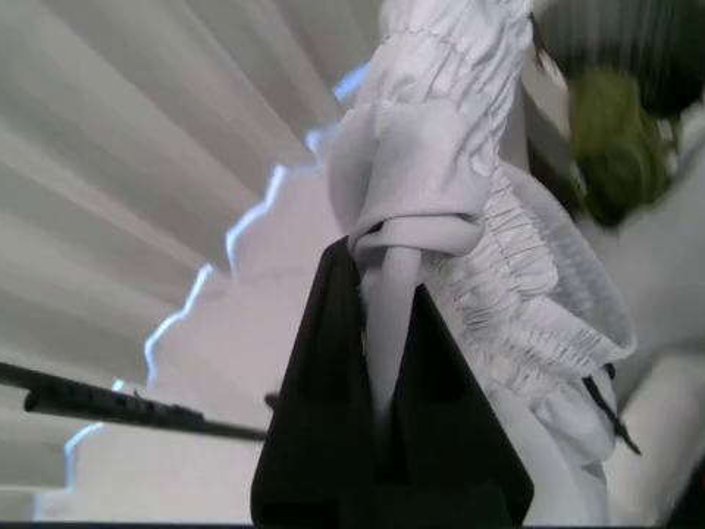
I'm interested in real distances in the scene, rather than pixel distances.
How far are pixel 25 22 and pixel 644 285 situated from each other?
1.29 meters

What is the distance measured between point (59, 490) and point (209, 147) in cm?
106.2

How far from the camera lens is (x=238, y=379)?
1257 mm

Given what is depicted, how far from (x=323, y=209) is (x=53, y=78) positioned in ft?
2.38

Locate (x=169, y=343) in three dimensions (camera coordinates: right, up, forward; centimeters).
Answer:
(-55.3, -23.7, 139.6)

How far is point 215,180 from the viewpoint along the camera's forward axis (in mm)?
1301

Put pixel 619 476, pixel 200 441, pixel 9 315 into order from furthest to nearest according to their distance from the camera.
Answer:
pixel 200 441 → pixel 9 315 → pixel 619 476

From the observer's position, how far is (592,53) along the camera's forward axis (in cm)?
109.2

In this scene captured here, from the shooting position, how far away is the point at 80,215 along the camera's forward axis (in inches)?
41.87

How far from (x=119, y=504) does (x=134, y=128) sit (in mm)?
993

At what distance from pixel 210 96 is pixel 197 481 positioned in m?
0.98

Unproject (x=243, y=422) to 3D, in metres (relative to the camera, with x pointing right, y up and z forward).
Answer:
(-0.283, -0.405, 1.201)

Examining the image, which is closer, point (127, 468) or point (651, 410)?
point (651, 410)

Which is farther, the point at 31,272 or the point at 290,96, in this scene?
the point at 290,96

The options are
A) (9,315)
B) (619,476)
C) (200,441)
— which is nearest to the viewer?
(619,476)

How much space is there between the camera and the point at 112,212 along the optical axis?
3.654 ft

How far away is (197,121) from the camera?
3.867 ft

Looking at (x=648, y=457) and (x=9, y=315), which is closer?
(x=648, y=457)

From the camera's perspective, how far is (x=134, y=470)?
1.27 meters

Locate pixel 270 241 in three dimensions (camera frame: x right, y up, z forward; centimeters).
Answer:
(-24.6, 6.8, 140.9)

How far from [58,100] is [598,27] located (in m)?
1.15

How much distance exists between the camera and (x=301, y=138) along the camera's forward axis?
142.8 centimetres

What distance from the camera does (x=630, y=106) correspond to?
0.65m
